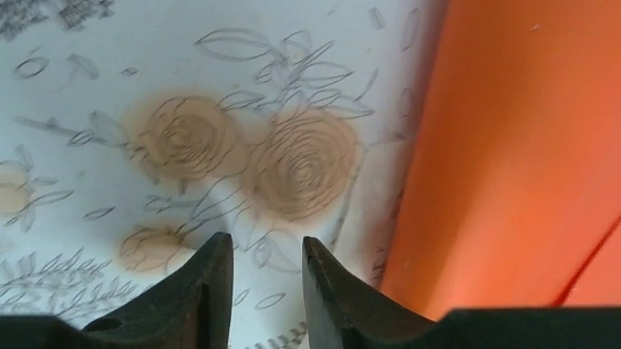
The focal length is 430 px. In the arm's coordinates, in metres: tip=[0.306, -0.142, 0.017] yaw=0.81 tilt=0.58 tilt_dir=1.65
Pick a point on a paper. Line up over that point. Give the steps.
Paper: at (532, 121)
Spot straight below the gripper: (258, 232)
Error right in the image ≈ 0.086 m
Error up in the image ≈ 0.039 m
Image right, in the arm's axes = (cos(yaw), sin(yaw)) = (cos(0.81), sin(0.81)) = (0.689, 0.724)
Image up, in the arm's axes = (-sin(yaw), cos(yaw)) = (-0.724, 0.689)
Move = error right · image right + error up · image up = 0.086 · (0.689, 0.724) + 0.039 · (-0.724, 0.689) = (0.031, 0.089) m
New position = tip + move = (0.306, -0.142) + (0.031, 0.089) = (0.337, -0.053) m
Length of the move = √(0.031² + 0.089²) = 0.094 m
Lined up to begin with (within 0.02 m)? 0.094 ≥ 0.02, so no
